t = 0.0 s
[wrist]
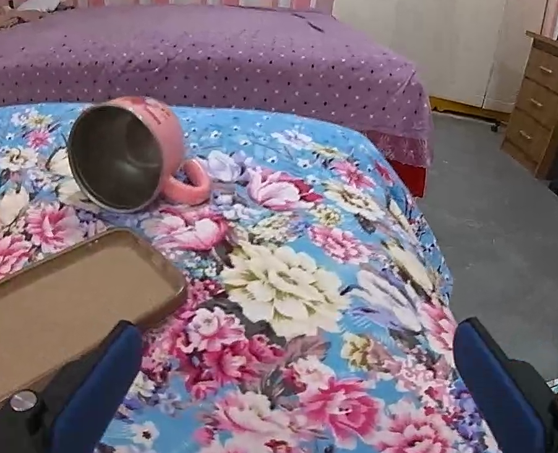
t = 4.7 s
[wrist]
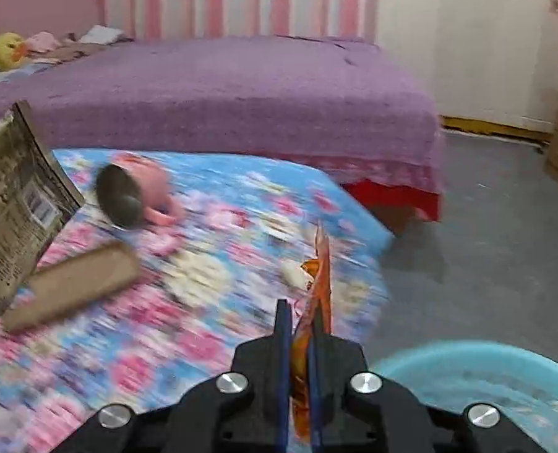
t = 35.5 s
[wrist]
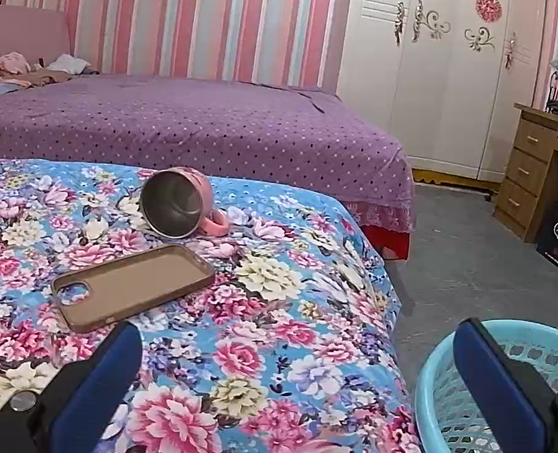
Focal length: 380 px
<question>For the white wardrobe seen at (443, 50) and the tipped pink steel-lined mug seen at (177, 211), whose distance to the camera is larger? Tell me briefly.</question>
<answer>The white wardrobe is further.</answer>
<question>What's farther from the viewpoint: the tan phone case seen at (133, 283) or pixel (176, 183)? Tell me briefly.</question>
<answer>Pixel (176, 183) is more distant.</answer>
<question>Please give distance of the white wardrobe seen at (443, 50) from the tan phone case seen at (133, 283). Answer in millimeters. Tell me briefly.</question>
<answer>Somewhere around 2597 mm.</answer>
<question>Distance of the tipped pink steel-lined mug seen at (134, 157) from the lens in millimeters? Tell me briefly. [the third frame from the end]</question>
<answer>About 273 mm.</answer>
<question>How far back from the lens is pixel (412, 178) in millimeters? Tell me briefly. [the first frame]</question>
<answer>1028 mm or so.</answer>
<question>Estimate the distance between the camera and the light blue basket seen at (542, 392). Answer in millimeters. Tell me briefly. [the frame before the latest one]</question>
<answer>238 mm.</answer>
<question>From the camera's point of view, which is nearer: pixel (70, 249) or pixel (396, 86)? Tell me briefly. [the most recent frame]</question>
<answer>pixel (70, 249)</answer>
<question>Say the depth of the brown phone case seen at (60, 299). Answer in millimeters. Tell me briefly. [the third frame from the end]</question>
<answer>Depth: 181 mm.</answer>
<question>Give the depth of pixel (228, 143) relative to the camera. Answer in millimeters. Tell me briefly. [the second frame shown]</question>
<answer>Close to 1073 mm.</answer>
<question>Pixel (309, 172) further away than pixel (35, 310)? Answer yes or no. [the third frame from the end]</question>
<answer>Yes</answer>
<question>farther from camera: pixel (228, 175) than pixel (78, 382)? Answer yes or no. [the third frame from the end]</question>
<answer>Yes</answer>
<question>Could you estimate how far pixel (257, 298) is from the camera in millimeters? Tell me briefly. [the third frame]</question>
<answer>Roughly 339 mm.</answer>
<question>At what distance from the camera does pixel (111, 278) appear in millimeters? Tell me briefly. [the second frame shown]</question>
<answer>That's 336 mm.</answer>
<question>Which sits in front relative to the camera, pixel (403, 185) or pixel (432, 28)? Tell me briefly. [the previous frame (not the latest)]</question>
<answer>Closer: pixel (403, 185)</answer>
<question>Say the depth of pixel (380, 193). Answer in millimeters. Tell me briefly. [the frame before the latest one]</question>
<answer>It's 1113 mm away.</answer>
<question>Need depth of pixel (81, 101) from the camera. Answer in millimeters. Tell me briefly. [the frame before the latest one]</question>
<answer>That's 1063 mm.</answer>
